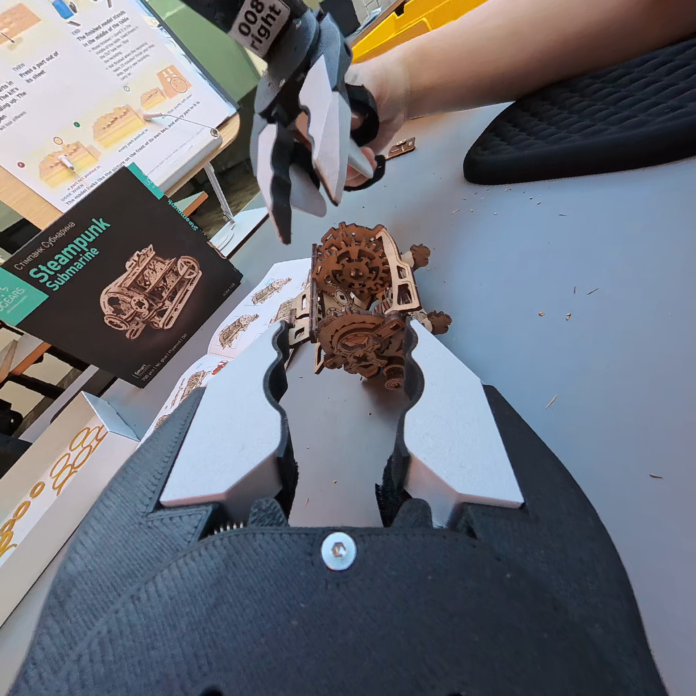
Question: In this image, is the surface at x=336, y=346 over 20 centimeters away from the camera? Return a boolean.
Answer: false

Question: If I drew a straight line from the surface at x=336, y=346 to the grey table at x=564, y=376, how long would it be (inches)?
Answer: 4

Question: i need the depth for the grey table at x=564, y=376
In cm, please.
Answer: 14

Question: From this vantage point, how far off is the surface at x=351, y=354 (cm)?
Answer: 15

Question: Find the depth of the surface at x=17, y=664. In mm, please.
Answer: 206

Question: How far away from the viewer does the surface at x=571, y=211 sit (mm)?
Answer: 201

